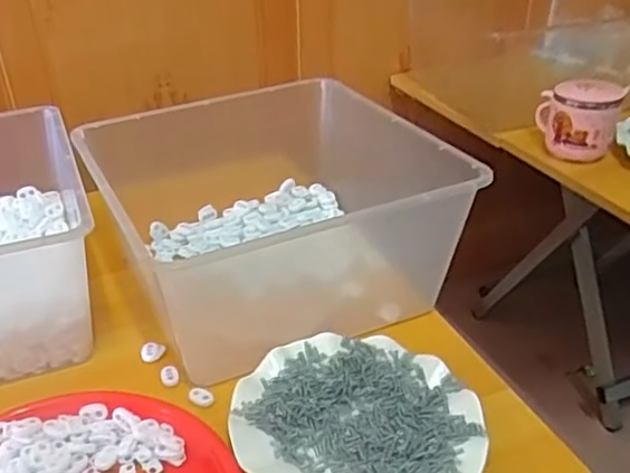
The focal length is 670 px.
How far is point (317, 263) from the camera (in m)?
0.57
